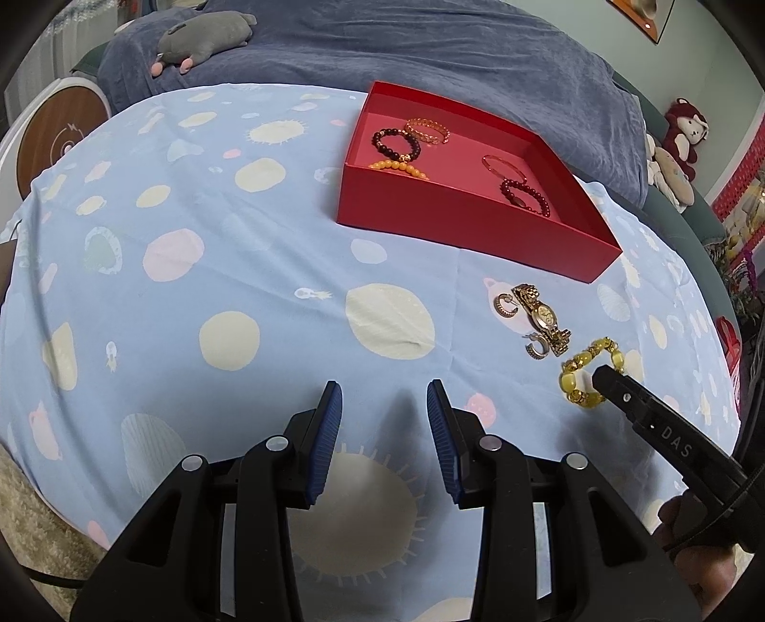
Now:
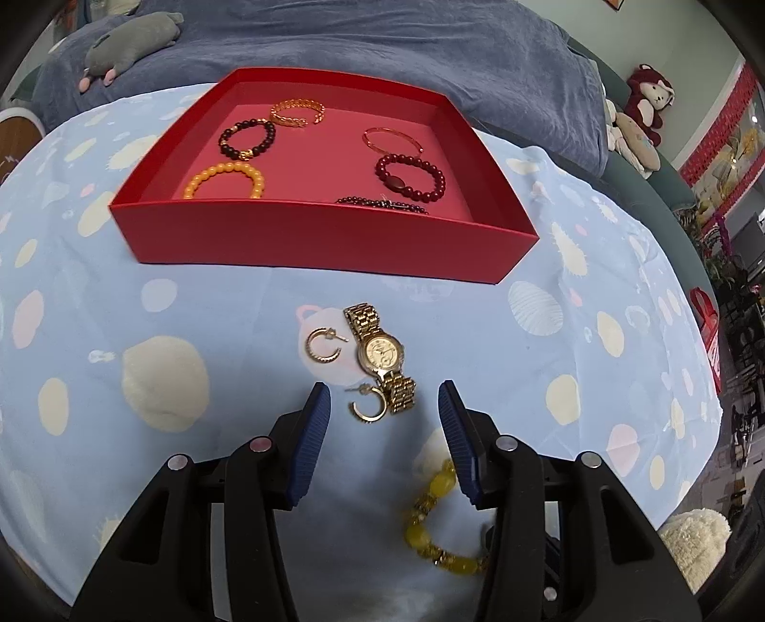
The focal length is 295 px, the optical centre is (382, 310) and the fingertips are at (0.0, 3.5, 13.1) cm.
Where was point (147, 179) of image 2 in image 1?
[355, 154]
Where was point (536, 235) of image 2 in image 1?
[620, 249]
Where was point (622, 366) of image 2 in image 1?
[667, 355]
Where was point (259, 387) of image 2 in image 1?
[472, 328]
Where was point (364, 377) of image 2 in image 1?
[532, 329]
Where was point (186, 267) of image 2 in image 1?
[381, 233]
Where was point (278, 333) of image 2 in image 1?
[473, 293]
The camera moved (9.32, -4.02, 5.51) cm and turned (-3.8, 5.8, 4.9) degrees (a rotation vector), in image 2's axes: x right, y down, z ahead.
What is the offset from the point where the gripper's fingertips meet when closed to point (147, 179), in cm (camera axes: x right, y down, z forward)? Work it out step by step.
Match in image 1: (355, 154)
Lens distortion: too large to triangulate
Depth by eye ≈ 12.3 cm
Right of the camera ≈ -14.4 cm
Down from the camera ≈ -8.0 cm
Offset = (right, down, depth) - fingertips = (-14.4, -8.0, 12.3) - (0.0, 3.5, 13.1) = (-14.4, -11.5, -0.8) cm
Between the fingers? no
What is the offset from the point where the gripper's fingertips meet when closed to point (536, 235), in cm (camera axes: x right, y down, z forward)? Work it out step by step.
Match in image 1: (620, 249)
Lens distortion: too large to triangulate
Depth by eye ≈ 15.3 cm
Right of the camera ≈ 9.1 cm
Down from the camera ≈ -4.4 cm
Offset = (right, down, depth) - fingertips = (9.1, -4.4, 15.3) - (0.0, 3.5, 13.1) = (9.1, -7.9, 2.2) cm
Between the fingers? no
